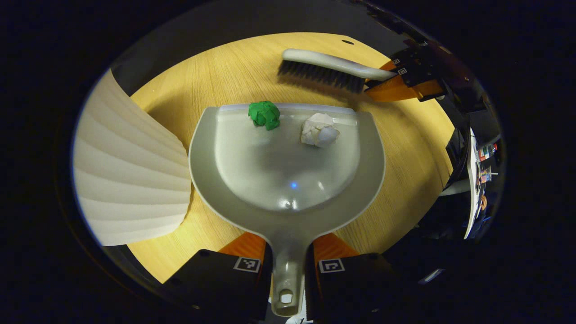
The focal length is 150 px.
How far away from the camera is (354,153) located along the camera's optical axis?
0.513ft

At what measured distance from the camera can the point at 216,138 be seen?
0.513ft

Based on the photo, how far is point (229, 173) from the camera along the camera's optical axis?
0.499 ft

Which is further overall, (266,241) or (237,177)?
(237,177)

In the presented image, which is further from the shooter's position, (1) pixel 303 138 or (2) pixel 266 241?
(1) pixel 303 138

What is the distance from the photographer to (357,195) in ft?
0.421

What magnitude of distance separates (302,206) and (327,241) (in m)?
0.054

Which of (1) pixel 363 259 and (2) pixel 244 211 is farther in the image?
(2) pixel 244 211

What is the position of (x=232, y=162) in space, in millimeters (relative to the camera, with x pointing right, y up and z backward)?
(-63, 2, -155)

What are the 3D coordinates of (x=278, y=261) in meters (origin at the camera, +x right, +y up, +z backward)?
(-0.007, -0.084, -0.086)

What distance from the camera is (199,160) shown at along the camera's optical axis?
12.8 cm

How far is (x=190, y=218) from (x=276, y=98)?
231 millimetres

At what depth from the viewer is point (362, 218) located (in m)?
0.165

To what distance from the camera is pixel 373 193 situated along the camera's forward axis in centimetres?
11.3

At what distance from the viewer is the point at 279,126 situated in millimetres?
163

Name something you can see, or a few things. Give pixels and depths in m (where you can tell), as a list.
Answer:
- dustpan (288, 180): 0.153 m
- white wad (319, 130)
- wooden desk (216, 72)
- ribbed white bin (130, 166)
- green wad (264, 114)

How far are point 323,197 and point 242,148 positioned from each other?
10.9cm

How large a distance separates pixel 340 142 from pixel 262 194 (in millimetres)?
112
